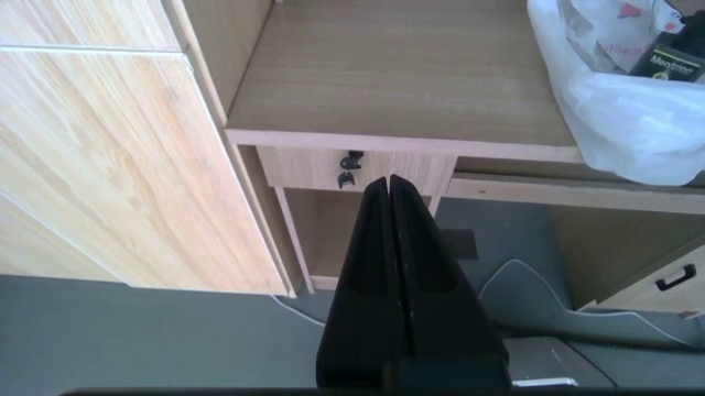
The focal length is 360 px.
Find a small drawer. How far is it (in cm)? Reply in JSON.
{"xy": [300, 168], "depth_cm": 53.0}
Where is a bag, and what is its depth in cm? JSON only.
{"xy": [635, 116], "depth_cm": 36.8}
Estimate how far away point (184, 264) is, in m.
0.813
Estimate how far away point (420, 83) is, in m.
0.503
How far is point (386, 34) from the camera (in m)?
0.568
